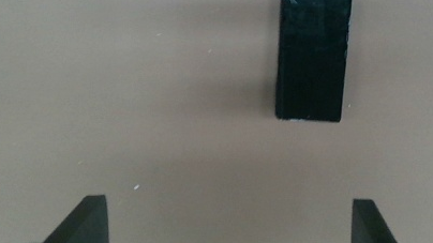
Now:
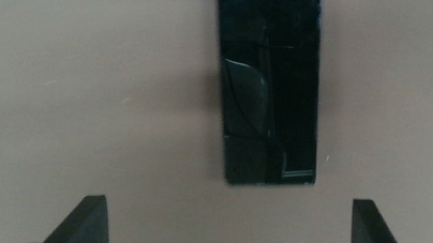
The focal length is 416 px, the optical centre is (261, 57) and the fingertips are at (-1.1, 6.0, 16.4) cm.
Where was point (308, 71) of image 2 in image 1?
[340, 37]
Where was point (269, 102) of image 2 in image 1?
[310, 60]
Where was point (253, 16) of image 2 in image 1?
out of view
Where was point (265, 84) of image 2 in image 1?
[309, 46]
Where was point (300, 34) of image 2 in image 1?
[337, 14]
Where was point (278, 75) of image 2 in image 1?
[318, 41]
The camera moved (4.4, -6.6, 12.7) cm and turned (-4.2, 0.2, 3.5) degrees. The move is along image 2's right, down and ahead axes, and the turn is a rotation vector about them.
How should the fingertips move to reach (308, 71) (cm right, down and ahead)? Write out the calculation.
Same point in image 1: (340, 37)
Lens distortion: small
With the camera's turn undone = (340, 37) rotated by (4.2, -0.2, -3.5) degrees = (337, 2)
Shift in y = 2 − 71 = -69 px
Pixels from centre = 2 − 57 = -55 px
Depth = (focal length × move down − pixels from centre × move ahead) ÷ shift = (416 × (-6.6) − (-55) × 12.7) ÷ (-69) = (-2745.6 − (-698.5)) ÷ (-69) = -2047.1 ÷ (-69) = 29.7 cm
Right of the camera = (x − centre x) × depth ÷ focal length = (308 − 261) × 29.7 ÷ 416 = 3.4 cm
Down from the camera = (y − centre y) × depth ÷ focal length = (71 − 57) × 29.7 ÷ 416 = 1.0 cm
From the fingertips = (right, down, depth) − fingertips = (3.4, 1.0, 29.7) − (-1.1, 6.0, 16.4) = (4.5, -5.0, 13.3) cm
Would closing now pinch that exact spot? no
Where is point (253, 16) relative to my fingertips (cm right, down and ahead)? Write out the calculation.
Same point in image 1: out of view, so can't triangulate
Depth by eye ≈ 27.9 cm
Right of the camera = (x − centre x) × depth ÷ focal length = (253 − 261) × 27.9 ÷ 416 = -0.5 cm
Down from the camera = (y − centre y) × depth ÷ focal length = (16 − 57) × 27.9 ÷ 416 = -2.7 cm
From the fingertips = (right, down, depth) − fingertips = (-0.5, -2.7, 27.9) − (-1.1, 6.0, 16.4) = (0.6, -8.7, 11.5) cm
Would closing now pinch that exact spot? no
